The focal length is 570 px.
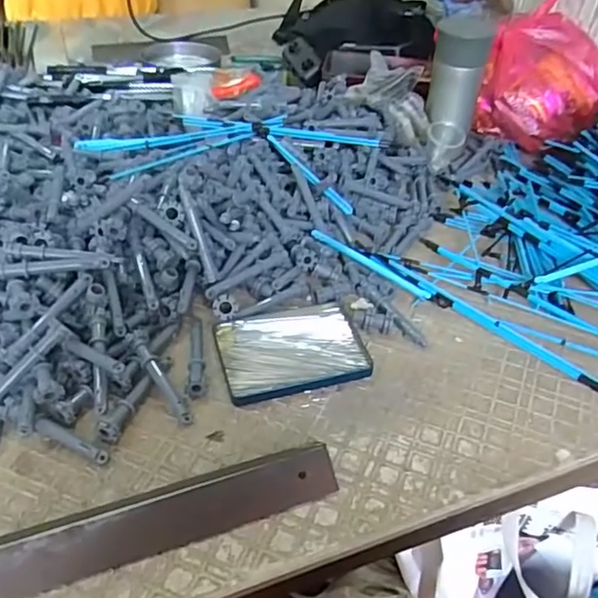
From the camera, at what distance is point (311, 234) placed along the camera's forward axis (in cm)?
61.4

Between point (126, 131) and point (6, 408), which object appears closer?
point (6, 408)

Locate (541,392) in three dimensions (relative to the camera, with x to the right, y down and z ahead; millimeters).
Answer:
(213, 82, 489)

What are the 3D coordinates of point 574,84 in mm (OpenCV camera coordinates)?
(382, -296, 790)

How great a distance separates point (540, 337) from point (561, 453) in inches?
5.27

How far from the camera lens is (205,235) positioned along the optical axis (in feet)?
1.865

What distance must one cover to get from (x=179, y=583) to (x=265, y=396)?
0.536ft

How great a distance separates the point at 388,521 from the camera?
395 millimetres

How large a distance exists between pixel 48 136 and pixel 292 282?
40.8cm

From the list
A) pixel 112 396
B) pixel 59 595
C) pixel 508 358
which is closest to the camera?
pixel 59 595

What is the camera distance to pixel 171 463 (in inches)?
16.99

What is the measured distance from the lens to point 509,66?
805mm

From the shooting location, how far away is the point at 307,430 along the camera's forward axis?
455mm

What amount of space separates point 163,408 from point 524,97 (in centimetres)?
64.2

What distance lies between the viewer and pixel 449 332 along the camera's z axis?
544 mm

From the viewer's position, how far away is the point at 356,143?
702mm

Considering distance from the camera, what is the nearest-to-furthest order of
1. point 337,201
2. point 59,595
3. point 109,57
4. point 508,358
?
point 59,595
point 508,358
point 337,201
point 109,57

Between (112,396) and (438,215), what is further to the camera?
(438,215)

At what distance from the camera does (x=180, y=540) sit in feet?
1.263

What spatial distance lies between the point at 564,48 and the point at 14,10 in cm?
161.7

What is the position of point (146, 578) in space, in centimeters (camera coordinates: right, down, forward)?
(-9.9, 18.1, 36.5)

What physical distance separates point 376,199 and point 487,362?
25.1 cm

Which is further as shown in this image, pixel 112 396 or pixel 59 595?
pixel 112 396
